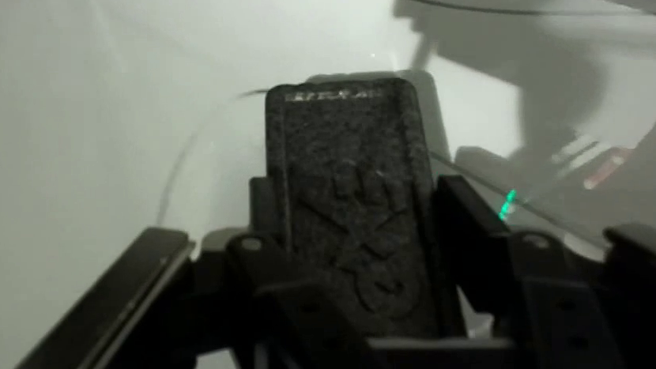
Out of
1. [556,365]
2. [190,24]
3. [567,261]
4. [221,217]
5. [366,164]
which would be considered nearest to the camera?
[556,365]

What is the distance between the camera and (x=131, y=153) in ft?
0.754

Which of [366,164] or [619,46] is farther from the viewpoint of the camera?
[619,46]

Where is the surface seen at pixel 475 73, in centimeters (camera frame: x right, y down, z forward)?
(5.9, -4.5, 24.0)

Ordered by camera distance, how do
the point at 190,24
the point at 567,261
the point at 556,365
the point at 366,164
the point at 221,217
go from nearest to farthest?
the point at 556,365, the point at 567,261, the point at 366,164, the point at 221,217, the point at 190,24

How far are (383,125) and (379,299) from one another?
0.173ft

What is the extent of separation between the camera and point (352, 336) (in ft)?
0.299

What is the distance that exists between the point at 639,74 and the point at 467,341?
17.8 centimetres

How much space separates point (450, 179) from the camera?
0.165m

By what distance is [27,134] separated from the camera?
0.240 m

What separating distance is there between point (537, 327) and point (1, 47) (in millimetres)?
276

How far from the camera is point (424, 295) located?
0.488ft

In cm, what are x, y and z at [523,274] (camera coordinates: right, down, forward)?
(3.6, 1.7, 11.5)

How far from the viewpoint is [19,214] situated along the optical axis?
0.220m

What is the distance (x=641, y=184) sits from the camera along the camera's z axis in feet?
0.697

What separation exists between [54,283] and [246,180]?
8.0 cm

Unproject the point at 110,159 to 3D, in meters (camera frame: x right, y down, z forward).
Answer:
(-0.089, -0.010, 0.229)

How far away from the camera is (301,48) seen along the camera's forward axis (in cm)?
25.2

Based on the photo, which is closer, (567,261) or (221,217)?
(567,261)

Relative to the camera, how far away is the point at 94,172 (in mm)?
226

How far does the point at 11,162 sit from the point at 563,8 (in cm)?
24.4

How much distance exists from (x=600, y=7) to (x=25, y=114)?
253 mm
